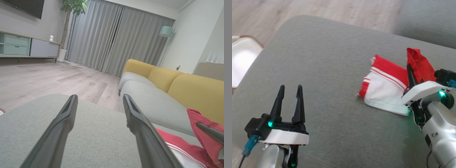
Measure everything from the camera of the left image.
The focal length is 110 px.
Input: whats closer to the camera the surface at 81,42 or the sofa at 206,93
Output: sofa at 206,93
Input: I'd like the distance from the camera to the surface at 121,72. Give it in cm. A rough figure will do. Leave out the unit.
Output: 383
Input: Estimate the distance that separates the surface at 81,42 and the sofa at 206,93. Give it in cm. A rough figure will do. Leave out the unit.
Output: 355
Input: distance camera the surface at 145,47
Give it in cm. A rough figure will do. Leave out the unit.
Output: 364
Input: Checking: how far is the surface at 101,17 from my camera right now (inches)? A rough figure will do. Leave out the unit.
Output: 140
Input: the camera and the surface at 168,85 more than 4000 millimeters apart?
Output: no
